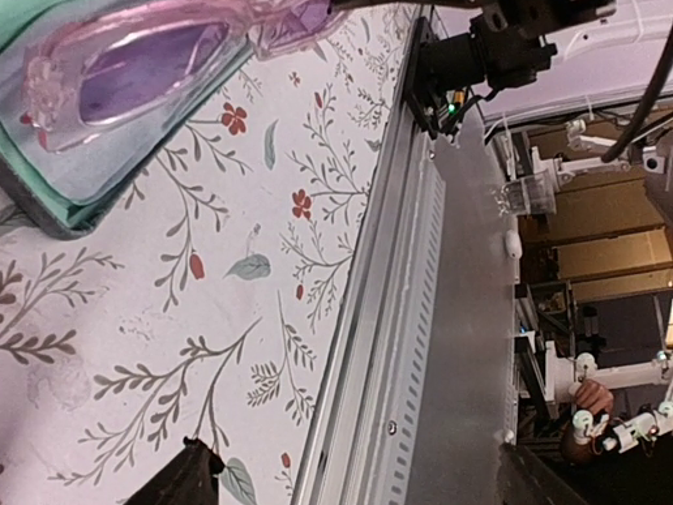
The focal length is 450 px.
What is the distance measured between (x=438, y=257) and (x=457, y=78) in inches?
7.98

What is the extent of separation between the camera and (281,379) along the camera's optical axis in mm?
210

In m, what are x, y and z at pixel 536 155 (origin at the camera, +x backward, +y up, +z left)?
(-1.342, 0.318, -0.659)

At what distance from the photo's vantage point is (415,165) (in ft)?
1.35

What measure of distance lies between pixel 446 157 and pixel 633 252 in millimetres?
5191

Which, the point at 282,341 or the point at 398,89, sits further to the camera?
the point at 398,89

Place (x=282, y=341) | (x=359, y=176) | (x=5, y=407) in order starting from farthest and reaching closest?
(x=359, y=176) → (x=282, y=341) → (x=5, y=407)

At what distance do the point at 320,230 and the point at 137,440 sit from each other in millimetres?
157

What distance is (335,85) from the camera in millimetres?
302

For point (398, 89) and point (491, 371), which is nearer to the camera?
point (398, 89)

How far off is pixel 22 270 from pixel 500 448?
61.4cm

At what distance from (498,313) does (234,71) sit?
0.55 metres

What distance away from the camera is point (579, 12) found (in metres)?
0.14

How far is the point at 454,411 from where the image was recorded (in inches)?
16.18

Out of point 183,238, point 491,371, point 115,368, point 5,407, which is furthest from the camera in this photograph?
point 491,371

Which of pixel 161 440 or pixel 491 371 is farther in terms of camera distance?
pixel 491 371

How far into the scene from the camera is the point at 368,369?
0.926ft

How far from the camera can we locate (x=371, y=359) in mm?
286

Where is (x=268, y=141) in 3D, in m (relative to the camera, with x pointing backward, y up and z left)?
(-0.229, 0.058, 0.036)

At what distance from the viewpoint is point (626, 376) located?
2.610 feet

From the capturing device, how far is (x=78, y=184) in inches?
5.26

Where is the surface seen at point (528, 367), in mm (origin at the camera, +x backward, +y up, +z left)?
(-740, -210, -348)

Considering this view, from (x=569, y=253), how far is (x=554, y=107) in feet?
15.60
